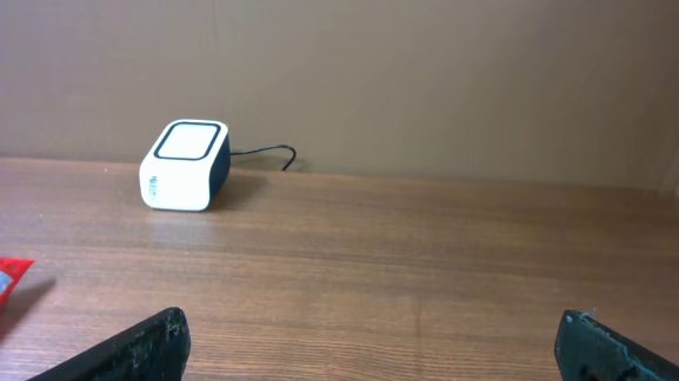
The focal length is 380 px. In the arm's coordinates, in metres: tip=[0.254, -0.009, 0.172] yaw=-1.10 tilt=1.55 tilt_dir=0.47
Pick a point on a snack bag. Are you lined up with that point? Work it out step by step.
Snack bag: pixel (19, 268)
Where the gripper would land if lowered straight down: below the image
Offset right in the image ~ -0.311 m
Offset up in the image ~ 0.203 m
Image right, in the arm's axes = (cos(yaw), sin(yaw)) = (cos(-1.10), sin(-1.10)) = (0.454, -0.891)
Image up, in the arm's axes = (-sin(yaw), cos(yaw)) = (0.891, 0.454)
Move = offset right * image right + offset up * image up = -0.311 * (0.454, -0.891) + 0.203 * (0.891, 0.454) = (0.040, 0.369) m
Goal = tip + move = (0.254, -0.009) + (0.040, 0.369) = (0.294, 0.360) m
Length of the move = sqrt(0.040**2 + 0.369**2) = 0.371 m
Lined up (within 0.02 m)? 0.371 >= 0.02, so no
